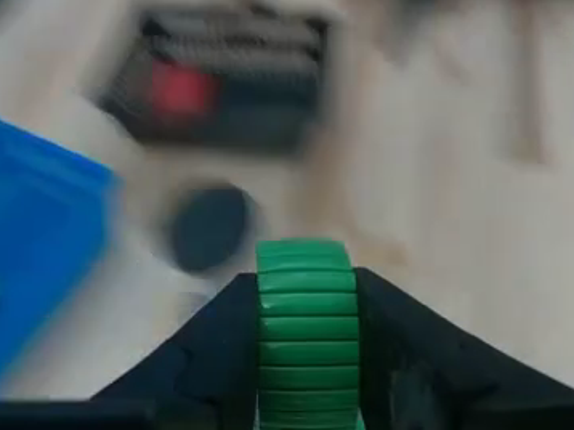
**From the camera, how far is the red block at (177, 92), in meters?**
0.388 meters.

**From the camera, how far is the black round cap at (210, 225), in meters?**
0.218 meters.

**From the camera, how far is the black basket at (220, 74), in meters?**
0.408 meters.

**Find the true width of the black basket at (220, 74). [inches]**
6.0 inches.

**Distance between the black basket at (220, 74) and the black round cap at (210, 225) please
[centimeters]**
22.0 centimeters.

